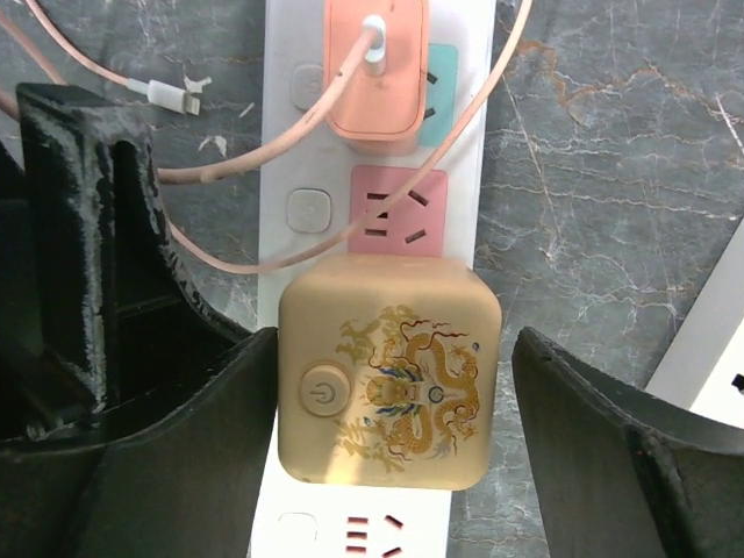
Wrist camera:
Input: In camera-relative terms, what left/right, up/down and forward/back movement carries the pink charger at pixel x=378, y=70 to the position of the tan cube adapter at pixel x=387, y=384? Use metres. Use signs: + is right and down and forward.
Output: [+0.003, +0.080, -0.005]
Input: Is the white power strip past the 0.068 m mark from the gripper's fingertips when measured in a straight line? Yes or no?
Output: yes
